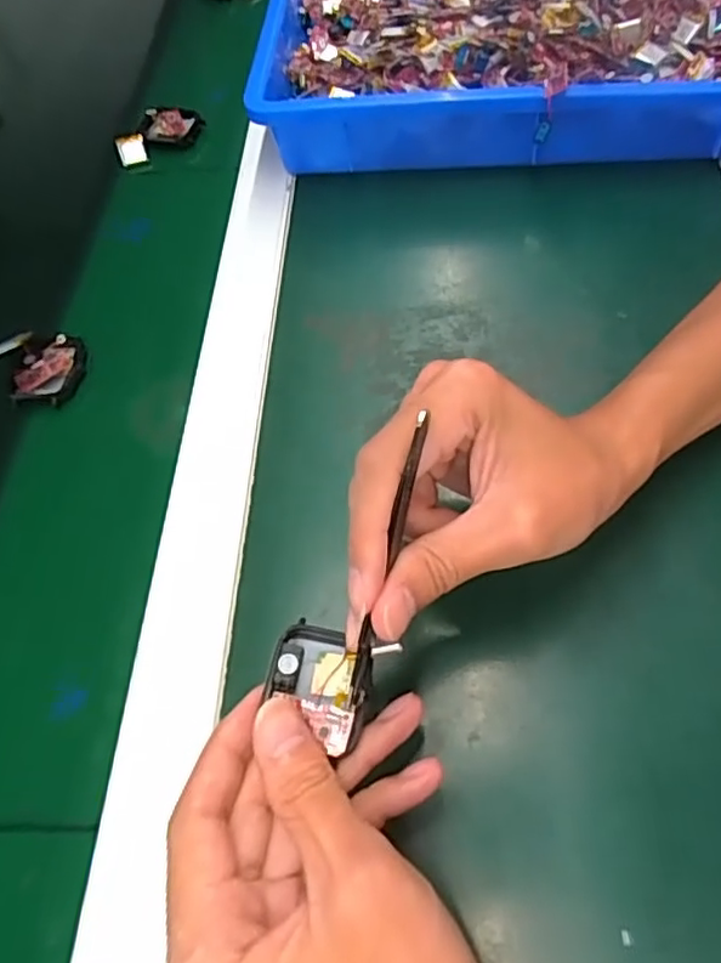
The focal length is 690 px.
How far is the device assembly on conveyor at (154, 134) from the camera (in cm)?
53.1
